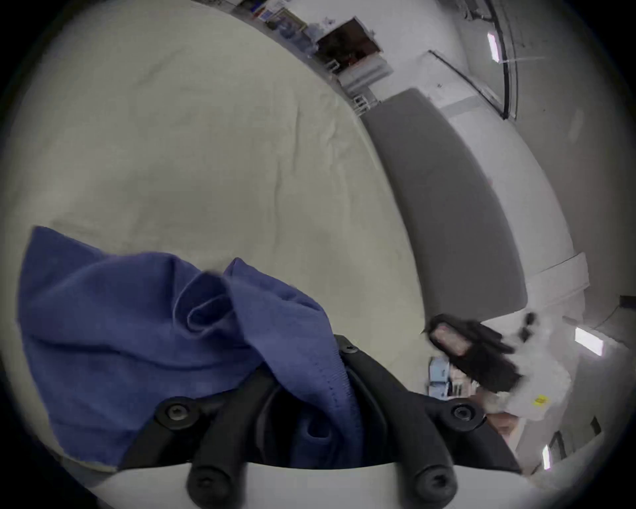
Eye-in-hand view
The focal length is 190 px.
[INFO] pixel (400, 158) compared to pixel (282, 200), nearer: pixel (282, 200)
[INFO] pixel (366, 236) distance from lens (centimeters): 47
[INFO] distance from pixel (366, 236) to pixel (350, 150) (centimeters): 37
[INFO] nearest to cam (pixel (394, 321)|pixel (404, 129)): pixel (394, 321)
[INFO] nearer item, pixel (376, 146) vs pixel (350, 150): pixel (350, 150)
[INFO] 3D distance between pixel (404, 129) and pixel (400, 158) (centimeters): 21
